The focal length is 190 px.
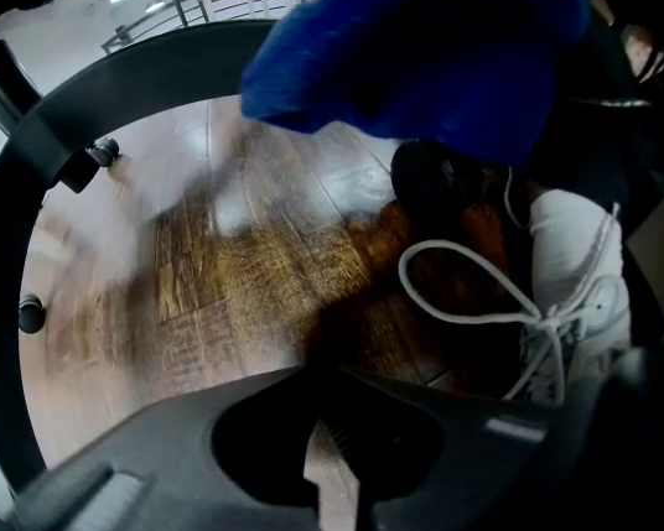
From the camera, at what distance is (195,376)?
0.097 m

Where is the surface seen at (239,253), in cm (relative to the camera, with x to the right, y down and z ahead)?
(-7.1, -1.0, 13.3)

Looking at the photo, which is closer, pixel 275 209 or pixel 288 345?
pixel 288 345

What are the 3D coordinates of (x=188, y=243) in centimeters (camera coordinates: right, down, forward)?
(-12.6, -2.1, 13.8)

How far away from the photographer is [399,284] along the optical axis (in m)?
0.123

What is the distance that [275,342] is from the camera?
108 mm

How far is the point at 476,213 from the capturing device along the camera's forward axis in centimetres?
14.7

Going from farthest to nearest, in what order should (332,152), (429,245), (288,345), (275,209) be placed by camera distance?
1. (332,152)
2. (275,209)
3. (429,245)
4. (288,345)

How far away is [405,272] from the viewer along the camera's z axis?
0.399ft

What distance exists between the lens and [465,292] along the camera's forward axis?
11.9 centimetres

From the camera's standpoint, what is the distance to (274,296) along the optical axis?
12.0cm

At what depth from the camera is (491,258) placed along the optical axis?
130 mm

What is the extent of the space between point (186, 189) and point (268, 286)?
0.523 feet

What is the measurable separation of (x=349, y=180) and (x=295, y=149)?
0.077m

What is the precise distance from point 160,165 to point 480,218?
1.314ft

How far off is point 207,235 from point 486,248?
23.6 centimetres

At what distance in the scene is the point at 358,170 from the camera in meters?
0.166

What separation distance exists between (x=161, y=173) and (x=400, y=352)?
0.338 metres

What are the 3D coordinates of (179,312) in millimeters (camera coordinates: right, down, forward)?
(-117, 35, 114)

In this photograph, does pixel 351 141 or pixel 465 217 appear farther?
pixel 351 141

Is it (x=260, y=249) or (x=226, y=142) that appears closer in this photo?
(x=260, y=249)

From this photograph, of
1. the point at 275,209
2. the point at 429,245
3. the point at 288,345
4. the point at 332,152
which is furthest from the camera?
the point at 332,152

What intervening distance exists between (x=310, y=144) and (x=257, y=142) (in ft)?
0.219
